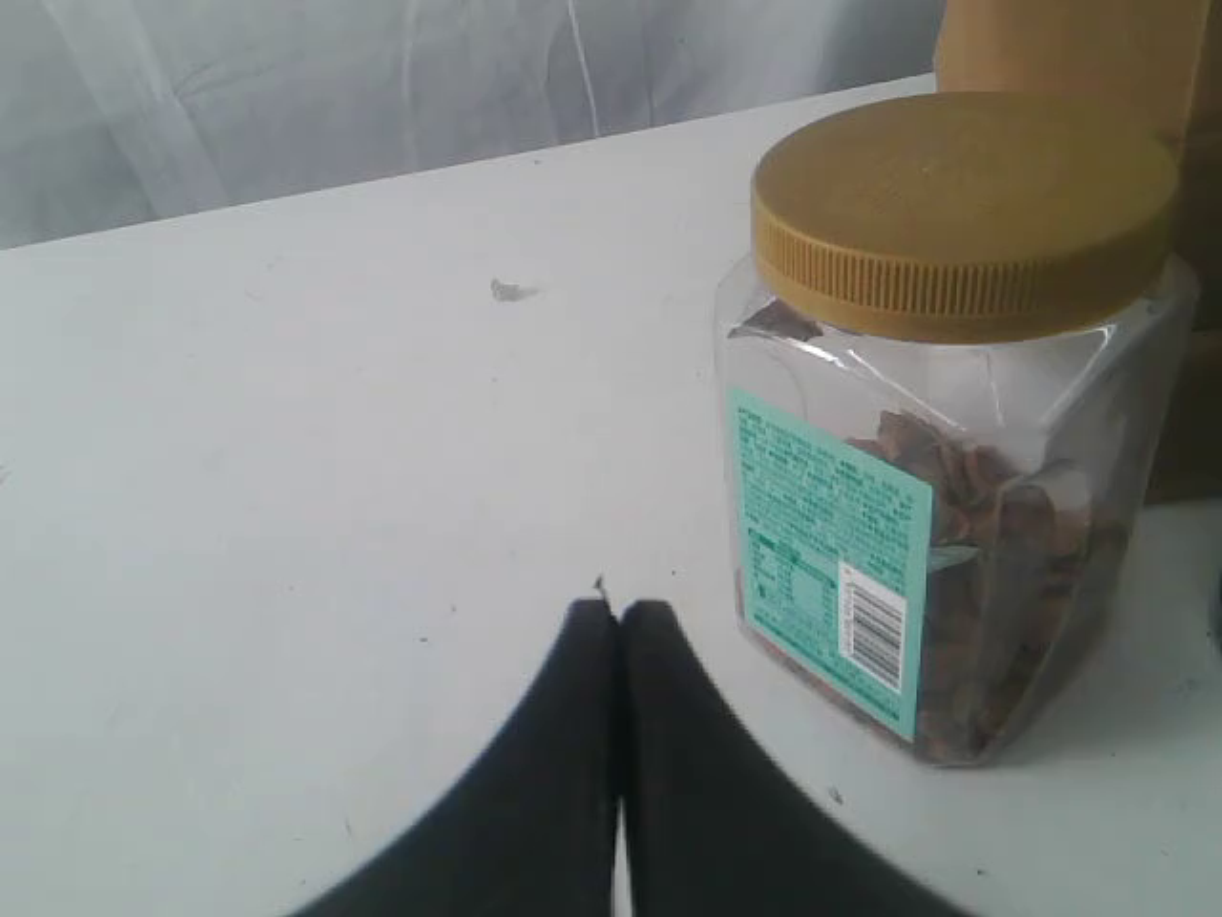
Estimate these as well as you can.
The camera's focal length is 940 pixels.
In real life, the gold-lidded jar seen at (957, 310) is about 171 millimeters long.
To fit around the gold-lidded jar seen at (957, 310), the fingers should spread 112 millimeters.
